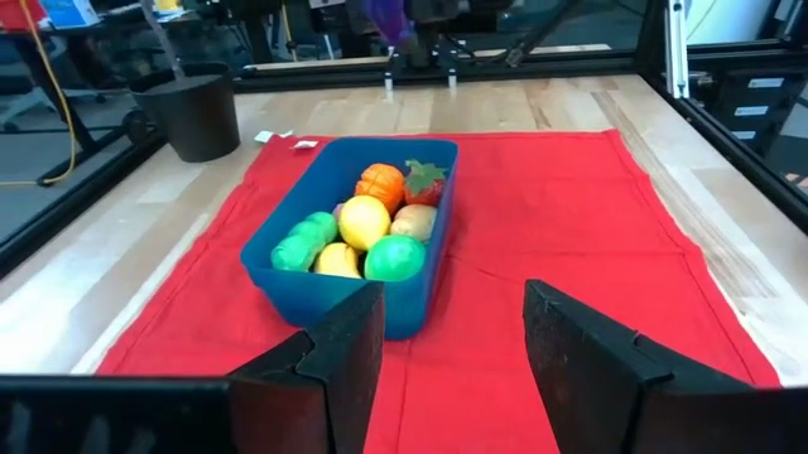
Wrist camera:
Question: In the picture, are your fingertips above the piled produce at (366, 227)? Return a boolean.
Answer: False

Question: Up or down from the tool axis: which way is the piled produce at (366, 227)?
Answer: Down

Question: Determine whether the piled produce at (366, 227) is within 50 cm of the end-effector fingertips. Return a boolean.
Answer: True

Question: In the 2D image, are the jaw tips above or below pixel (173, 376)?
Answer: Above

